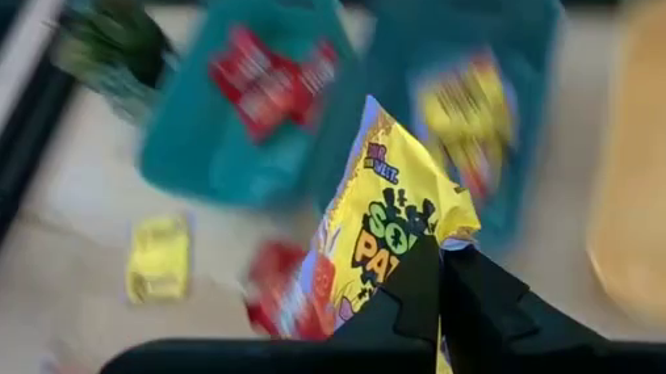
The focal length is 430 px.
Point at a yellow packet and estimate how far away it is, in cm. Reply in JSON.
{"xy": [158, 259], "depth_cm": 41.5}
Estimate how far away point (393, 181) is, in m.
0.13
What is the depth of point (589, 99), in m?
0.34
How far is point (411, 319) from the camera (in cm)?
6.3
